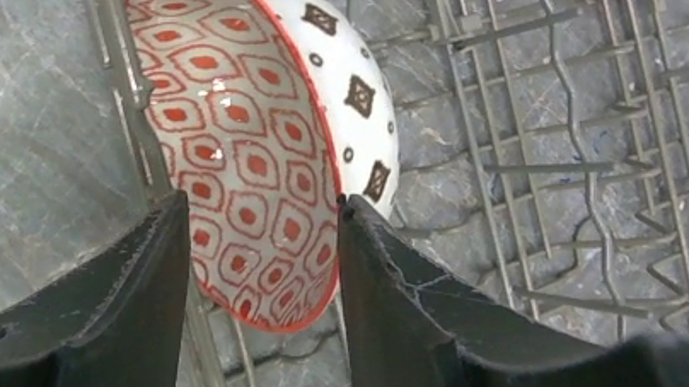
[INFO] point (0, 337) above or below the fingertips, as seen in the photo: below
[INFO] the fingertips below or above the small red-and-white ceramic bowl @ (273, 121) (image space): below
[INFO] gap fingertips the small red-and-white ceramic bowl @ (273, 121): 9.8 cm
